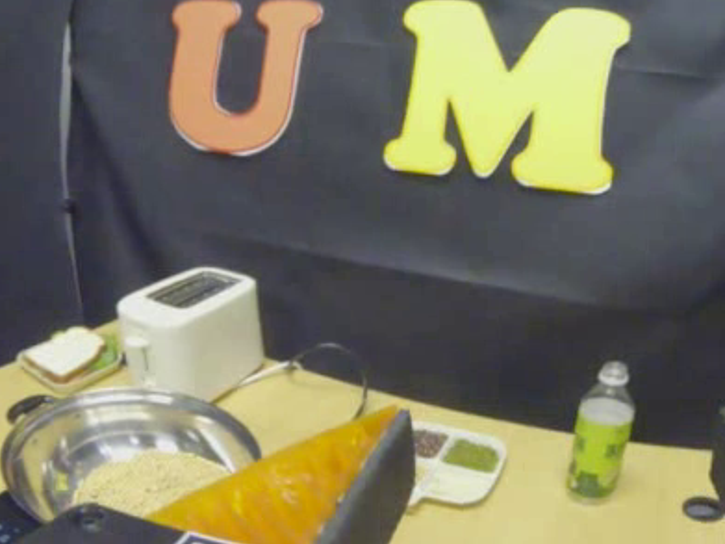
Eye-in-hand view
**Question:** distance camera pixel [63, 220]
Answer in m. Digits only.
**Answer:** 1.110

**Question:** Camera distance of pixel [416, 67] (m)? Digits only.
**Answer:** 0.892

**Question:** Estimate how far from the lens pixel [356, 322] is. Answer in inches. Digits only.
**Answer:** 40.5

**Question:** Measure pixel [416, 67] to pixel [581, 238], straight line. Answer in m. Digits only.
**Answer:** 0.400

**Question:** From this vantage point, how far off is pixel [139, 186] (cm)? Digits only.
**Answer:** 104.5

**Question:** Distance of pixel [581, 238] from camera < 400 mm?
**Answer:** nope

